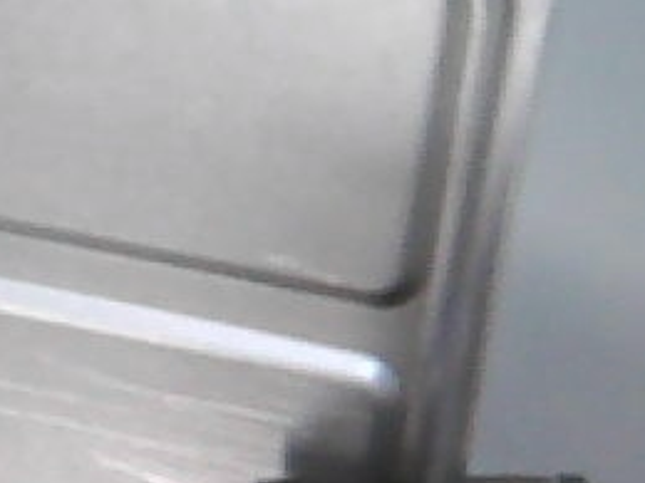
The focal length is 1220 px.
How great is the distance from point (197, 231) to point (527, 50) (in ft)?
0.118

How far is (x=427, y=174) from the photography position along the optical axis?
11.0cm

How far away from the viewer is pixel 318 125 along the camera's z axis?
11.0 centimetres

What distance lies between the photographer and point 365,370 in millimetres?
116

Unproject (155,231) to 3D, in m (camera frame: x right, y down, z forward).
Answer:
(-0.016, -0.001, 0.118)

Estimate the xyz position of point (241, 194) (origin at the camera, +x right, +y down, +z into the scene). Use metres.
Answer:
(-0.007, -0.004, 0.114)

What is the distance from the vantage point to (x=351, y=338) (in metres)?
0.117

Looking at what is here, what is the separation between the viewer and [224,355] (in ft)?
0.395

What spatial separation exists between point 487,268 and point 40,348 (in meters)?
0.045

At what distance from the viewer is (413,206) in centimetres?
11.1

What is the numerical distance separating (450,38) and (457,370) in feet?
0.100

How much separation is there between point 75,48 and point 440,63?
34 millimetres

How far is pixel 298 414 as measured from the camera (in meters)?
0.119

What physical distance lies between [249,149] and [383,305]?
1.9 centimetres

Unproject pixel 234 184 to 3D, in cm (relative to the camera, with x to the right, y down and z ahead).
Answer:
(-0.8, -0.5, 11.4)

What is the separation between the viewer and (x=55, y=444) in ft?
0.418

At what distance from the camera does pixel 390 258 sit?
11.3 centimetres
